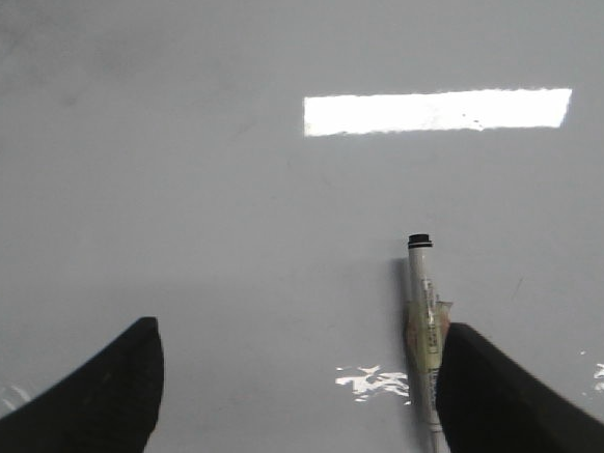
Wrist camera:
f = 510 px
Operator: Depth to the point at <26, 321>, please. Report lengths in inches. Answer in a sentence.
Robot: The camera is separated from the point at <26, 321> by 12.9in.
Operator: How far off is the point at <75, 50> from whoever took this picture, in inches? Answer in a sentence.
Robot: The point at <75, 50> lies at roughly 14.3in from the camera.
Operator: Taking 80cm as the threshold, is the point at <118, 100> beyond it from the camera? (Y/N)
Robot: N
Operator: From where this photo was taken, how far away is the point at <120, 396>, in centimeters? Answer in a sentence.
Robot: The camera sees the point at <120, 396> at a depth of 9.0cm.
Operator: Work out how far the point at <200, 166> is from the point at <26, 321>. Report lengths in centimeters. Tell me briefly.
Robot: Straight-line distance, the point at <200, 166> to the point at <26, 321>: 14.7cm.
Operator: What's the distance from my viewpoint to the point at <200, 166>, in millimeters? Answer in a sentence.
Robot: The depth of the point at <200, 166> is 354mm.
